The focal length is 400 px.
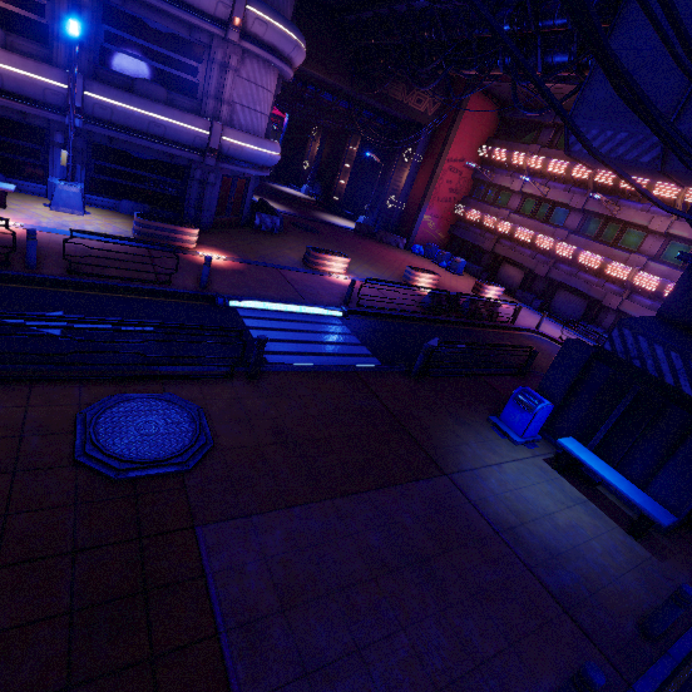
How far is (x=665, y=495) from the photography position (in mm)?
8956

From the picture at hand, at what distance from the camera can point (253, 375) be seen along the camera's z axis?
907cm

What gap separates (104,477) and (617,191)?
95.2ft

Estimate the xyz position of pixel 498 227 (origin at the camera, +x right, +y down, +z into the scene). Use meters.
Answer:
(11.46, -8.96, 29.83)

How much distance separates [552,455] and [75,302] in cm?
1271

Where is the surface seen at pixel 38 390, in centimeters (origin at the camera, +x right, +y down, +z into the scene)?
(-520, 74, 680)

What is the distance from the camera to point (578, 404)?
1063 centimetres

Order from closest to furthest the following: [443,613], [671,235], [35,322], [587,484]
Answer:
[443,613] → [35,322] → [587,484] → [671,235]

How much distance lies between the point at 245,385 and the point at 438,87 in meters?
30.1

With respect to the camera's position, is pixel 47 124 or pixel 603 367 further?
pixel 47 124

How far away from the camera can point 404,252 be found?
31676 millimetres

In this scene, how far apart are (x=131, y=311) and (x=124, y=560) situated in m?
7.18

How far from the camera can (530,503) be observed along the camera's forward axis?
8469 millimetres

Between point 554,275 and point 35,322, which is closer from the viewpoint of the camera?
point 35,322

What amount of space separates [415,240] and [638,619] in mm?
29653

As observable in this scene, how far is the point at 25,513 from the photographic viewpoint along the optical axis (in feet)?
16.5

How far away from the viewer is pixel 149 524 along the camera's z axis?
5406 mm

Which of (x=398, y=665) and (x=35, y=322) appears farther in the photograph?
(x=35, y=322)

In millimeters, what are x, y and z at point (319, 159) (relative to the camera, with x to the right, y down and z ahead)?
(-3094, -21535, 45365)

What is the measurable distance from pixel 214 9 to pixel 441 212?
893 inches

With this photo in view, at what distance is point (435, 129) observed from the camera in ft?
101

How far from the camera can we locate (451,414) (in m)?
10.7

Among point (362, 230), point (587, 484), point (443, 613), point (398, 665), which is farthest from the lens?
point (362, 230)
